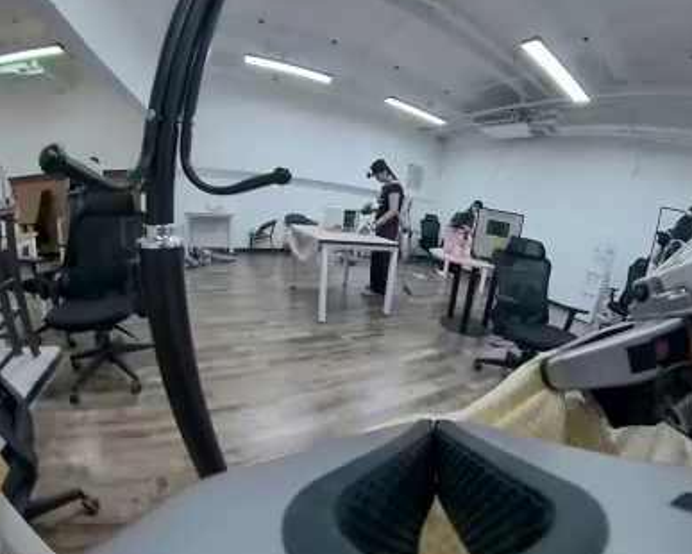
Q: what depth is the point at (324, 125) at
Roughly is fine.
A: about 489 centimeters
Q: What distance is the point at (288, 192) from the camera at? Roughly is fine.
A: about 511 centimeters
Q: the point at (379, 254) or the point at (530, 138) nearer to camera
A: the point at (379, 254)
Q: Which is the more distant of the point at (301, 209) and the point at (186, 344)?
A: the point at (301, 209)
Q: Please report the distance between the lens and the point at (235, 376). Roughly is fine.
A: about 162 centimeters
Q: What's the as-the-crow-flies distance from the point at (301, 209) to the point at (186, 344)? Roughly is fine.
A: about 518 centimeters
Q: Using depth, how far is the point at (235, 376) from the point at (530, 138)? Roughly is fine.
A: about 536 centimeters
